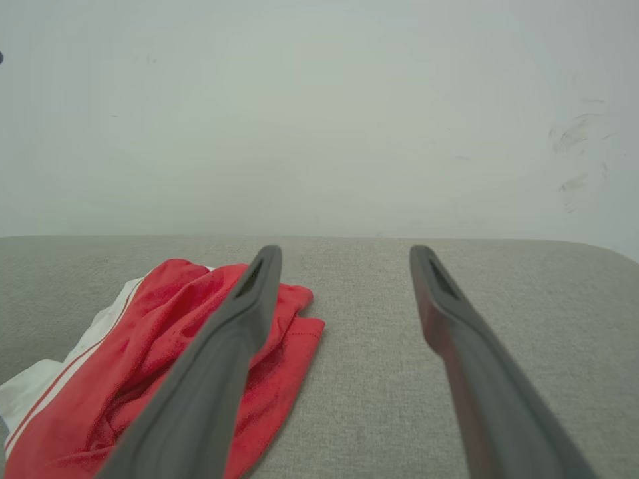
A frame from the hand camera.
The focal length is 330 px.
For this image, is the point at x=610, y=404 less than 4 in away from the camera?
Nope
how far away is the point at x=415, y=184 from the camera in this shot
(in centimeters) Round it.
Around 60 cm.
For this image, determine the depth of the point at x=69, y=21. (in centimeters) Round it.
57 cm from the camera.
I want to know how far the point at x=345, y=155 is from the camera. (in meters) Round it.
Depth: 0.60 m.
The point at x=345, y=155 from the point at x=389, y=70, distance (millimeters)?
Best guess: 158 mm.
